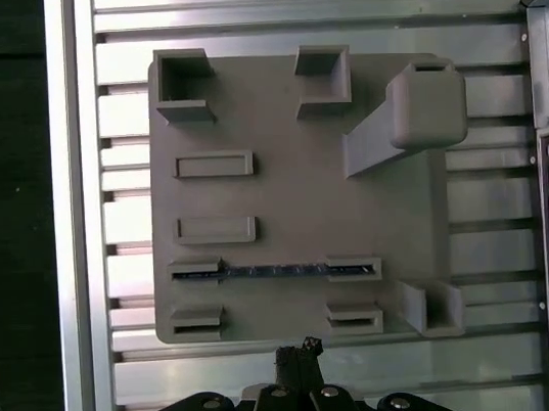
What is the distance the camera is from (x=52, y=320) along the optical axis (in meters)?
1.105

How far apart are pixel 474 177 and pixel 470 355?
136mm

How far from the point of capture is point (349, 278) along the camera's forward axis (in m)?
0.273

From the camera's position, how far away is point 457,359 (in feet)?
1.004

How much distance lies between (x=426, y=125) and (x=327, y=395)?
0.107 metres

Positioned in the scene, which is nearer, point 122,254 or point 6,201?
point 122,254

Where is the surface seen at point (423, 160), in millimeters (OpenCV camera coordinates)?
(111, -34, 301)

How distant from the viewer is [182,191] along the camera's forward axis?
0.294 meters

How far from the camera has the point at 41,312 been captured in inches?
43.55

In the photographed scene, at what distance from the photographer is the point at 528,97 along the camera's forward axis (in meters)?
0.310

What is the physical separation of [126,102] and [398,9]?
0.218 meters

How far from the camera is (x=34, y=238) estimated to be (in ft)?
3.655

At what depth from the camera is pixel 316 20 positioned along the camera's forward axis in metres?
0.306

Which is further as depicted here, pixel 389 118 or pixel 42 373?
pixel 42 373

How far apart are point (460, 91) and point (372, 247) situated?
0.158 m

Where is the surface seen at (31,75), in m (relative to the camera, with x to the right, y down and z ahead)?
(-0.689, -0.370, 1.131)
